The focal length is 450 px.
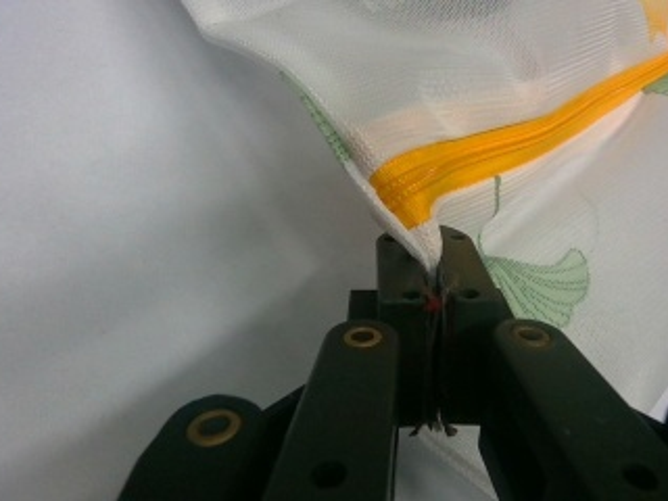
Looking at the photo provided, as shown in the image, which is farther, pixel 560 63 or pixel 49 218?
pixel 560 63

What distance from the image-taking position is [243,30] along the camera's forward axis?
114 millimetres

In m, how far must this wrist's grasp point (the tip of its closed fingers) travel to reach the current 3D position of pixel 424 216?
0.012

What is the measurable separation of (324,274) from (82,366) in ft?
0.193

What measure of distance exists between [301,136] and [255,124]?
0.012m

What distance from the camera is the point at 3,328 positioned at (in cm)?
11.1

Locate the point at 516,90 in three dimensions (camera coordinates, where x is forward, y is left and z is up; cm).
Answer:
(15.9, -6.7, 5.8)

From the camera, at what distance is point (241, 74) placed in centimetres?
11.8

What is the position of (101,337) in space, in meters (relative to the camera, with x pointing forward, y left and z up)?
(0.111, 0.054, -0.020)

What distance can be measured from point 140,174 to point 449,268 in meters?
0.081

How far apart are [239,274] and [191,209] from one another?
0.062ft

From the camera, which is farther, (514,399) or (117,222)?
(117,222)

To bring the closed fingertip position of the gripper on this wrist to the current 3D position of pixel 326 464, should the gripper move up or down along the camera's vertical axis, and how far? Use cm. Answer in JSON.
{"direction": "down", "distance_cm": 2.1}

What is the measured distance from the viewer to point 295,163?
11.6 centimetres

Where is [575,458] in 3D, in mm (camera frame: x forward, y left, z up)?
(46, -26, -22)

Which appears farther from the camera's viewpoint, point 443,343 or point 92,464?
point 92,464

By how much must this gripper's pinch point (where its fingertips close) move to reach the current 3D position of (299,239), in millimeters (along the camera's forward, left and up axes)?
(1, 29, 5)

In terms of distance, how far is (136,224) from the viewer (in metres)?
0.125

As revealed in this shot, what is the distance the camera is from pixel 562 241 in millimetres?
154

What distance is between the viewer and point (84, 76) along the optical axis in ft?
0.440

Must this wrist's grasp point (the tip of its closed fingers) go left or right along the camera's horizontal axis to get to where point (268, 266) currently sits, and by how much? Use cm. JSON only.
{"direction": "left", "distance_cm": 3.6}

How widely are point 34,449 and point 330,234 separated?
8.0 cm

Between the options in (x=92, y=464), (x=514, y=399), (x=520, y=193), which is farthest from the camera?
(x=520, y=193)

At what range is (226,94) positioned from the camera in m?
0.116

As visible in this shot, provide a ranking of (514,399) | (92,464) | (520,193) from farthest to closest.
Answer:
(520,193), (92,464), (514,399)

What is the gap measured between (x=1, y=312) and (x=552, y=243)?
0.520ft

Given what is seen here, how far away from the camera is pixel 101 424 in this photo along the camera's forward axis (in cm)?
10.5
